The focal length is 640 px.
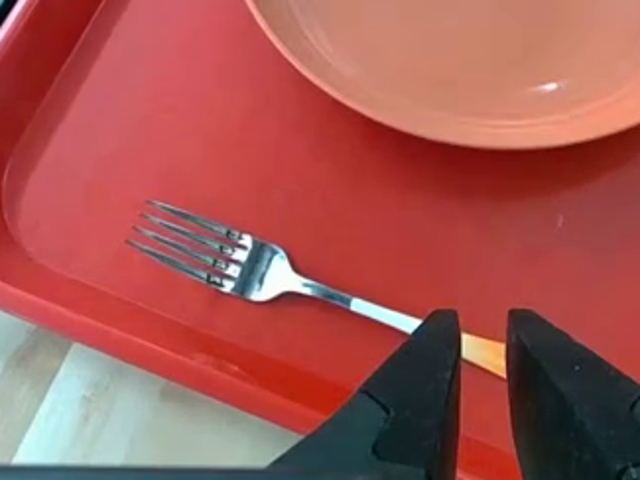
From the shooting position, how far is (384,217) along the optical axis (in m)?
0.28

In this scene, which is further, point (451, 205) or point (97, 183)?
point (97, 183)

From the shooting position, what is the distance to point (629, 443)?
0.06 metres

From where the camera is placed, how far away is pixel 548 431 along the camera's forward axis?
7.7 cm

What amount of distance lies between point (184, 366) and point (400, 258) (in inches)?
3.84

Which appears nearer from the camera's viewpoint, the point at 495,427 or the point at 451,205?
the point at 495,427

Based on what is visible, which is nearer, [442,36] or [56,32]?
[442,36]

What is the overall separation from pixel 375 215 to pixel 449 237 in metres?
0.04

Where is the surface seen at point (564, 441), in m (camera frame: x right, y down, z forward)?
(0.029, 0.024, 0.072)

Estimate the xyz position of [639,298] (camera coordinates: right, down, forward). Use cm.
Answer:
(13.7, 2.5, 25.6)

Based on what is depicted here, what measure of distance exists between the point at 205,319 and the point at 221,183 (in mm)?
61

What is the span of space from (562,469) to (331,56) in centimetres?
24.2

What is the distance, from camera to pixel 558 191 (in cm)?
27.4

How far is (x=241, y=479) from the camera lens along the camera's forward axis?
37 mm

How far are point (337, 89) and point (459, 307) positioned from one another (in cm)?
10.5

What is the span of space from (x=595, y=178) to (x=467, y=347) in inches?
3.82

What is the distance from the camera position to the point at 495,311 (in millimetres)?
265

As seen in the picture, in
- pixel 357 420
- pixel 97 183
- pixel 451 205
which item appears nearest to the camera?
pixel 357 420

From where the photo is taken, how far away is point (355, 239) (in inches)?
11.16

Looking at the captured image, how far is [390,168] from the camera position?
0.948 feet

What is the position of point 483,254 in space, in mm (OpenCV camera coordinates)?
(72, 6, 272)

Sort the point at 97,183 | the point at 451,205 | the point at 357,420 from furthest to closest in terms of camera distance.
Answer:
the point at 97,183 > the point at 451,205 > the point at 357,420

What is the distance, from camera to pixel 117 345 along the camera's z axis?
26.7 cm
